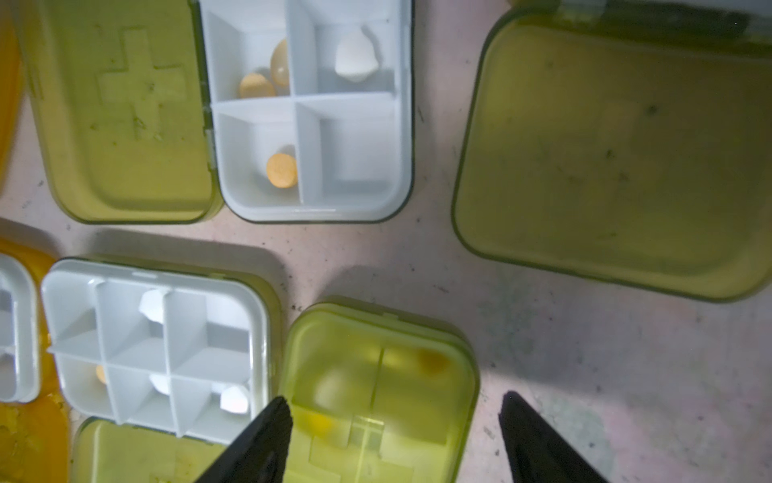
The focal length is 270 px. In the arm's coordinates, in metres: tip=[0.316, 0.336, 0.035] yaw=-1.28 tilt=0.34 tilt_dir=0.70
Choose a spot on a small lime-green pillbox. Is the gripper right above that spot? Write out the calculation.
Small lime-green pillbox: pixel (378, 376)
Going straight down, the gripper lands at: (391, 395)
Error right in the picture ≈ -0.005 m
Error up in the picture ≈ 0.007 m
Picture right, in the arm's axes = (cos(yaw), sin(yaw)) = (cos(-1.28), sin(-1.28)) = (0.287, -0.958)
Picture up, in the arm's axes = (-sin(yaw), cos(yaw)) = (0.958, 0.287)
Move = error right · picture right + error up · picture up = -0.005 · (0.287, -0.958) + 0.007 · (0.958, 0.287) = (0.005, 0.007) m
Target = tip + move = (0.316, 0.336) + (0.005, 0.007) = (0.321, 0.343) m
Distance to move = √(0.005² + 0.007²) = 0.009 m
Lined up (within 0.02 m)? 0.009 < 0.02, so yes
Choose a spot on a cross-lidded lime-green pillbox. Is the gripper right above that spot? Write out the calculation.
Cross-lidded lime-green pillbox: pixel (310, 112)
Going straight down, the gripper lands at: (391, 395)
Error right in the picture ≈ -0.029 m
Error up in the picture ≈ 0.092 m
Picture right, in the arm's axes = (cos(yaw), sin(yaw)) = (cos(-1.28), sin(-1.28)) = (0.287, -0.958)
Picture up, in the arm's axes = (-sin(yaw), cos(yaw)) = (0.958, 0.287)
Move = error right · picture right + error up · picture up = -0.029 · (0.287, -0.958) + 0.092 · (0.958, 0.287) = (0.080, 0.054) m
Target = tip + move = (0.316, 0.336) + (0.080, 0.054) = (0.396, 0.390) m
Distance to move = √(0.080² + 0.054²) = 0.097 m
Lined up (within 0.02 m)? 0.097 ≥ 0.02, so no
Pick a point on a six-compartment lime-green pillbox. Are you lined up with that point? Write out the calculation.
Six-compartment lime-green pillbox: pixel (154, 342)
Going straight down, the gripper lands at: (391, 395)
Error right in the picture ≈ -0.111 m
Error up in the picture ≈ 0.006 m
Picture right, in the arm's axes = (cos(yaw), sin(yaw)) = (cos(-1.28), sin(-1.28)) = (0.287, -0.958)
Picture up, in the arm's axes = (-sin(yaw), cos(yaw)) = (0.958, 0.287)
Move = error right · picture right + error up · picture up = -0.111 · (0.287, -0.958) + 0.006 · (0.958, 0.287) = (-0.026, 0.108) m
Target = tip + move = (0.316, 0.336) + (-0.026, 0.108) = (0.290, 0.444) m
Distance to move = √((-0.026)² + 0.108²) = 0.111 m
Lined up (within 0.02 m)? 0.111 ≥ 0.02, so no
